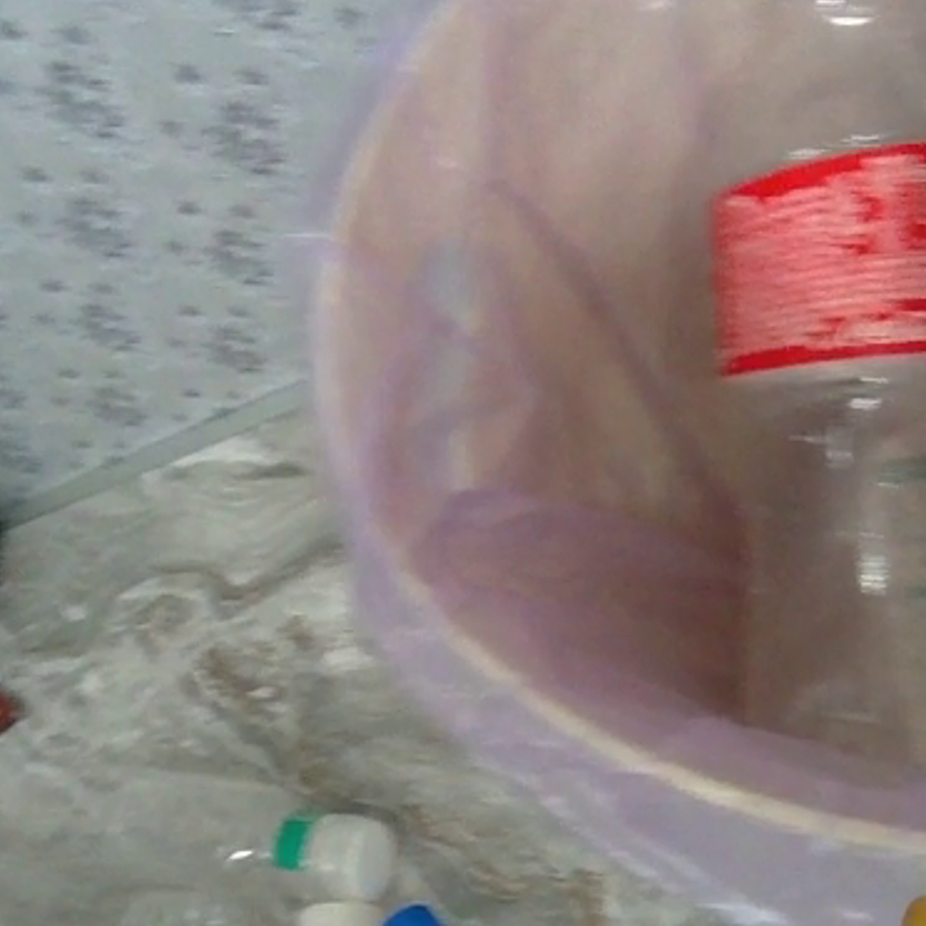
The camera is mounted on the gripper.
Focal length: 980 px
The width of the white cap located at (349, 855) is 0.044m.
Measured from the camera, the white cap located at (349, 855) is 0.456m away.
